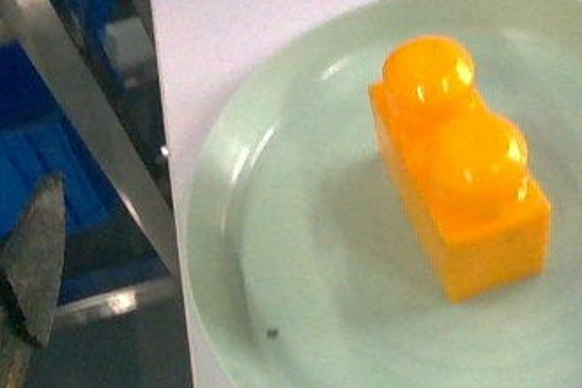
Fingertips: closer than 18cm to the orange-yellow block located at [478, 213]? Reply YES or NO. YES
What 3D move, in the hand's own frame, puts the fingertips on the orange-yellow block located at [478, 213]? right 4.4cm, then down 5.5cm, then forward 7.1cm
